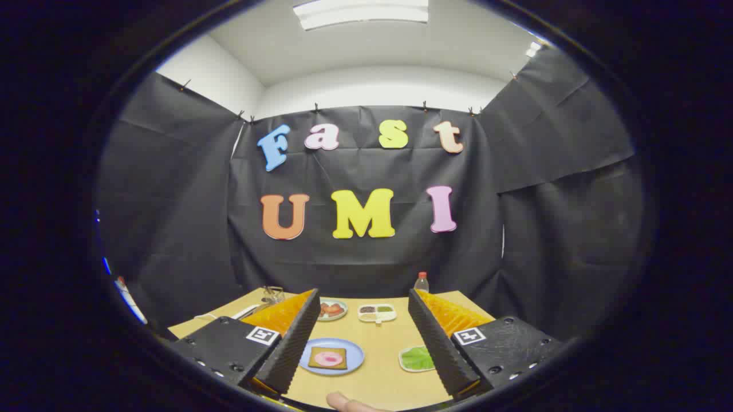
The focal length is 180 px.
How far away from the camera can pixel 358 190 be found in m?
1.076

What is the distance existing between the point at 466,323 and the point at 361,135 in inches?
48.10

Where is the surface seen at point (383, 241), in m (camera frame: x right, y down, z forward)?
(0.070, 0.203, 1.049)

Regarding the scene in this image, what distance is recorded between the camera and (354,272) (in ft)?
3.300

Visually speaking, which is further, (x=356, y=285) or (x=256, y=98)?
(x=256, y=98)

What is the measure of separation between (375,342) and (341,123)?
4.549 feet

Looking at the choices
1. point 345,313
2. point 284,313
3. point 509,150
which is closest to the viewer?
point 284,313

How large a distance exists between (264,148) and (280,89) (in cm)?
91.4

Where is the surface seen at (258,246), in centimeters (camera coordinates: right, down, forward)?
(-70.2, 25.6, 96.8)

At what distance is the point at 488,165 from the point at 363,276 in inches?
44.90

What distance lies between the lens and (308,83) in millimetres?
1259

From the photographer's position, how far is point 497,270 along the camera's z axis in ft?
3.061

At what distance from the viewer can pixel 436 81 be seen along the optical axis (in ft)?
3.985

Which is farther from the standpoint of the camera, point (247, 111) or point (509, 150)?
point (247, 111)

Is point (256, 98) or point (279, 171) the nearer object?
point (279, 171)

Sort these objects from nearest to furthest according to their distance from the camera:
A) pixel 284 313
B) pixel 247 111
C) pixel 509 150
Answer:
pixel 284 313 → pixel 509 150 → pixel 247 111

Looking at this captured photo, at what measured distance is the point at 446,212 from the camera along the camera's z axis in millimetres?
1043

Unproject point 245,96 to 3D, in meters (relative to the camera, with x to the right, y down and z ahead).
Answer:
(-1.148, -1.189, 1.034)

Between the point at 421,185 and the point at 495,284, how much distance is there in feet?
3.012

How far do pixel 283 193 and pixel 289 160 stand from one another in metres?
0.256

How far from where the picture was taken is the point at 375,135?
1.113 meters

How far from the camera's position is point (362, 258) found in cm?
102.8

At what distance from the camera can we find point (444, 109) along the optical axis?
3.658 feet
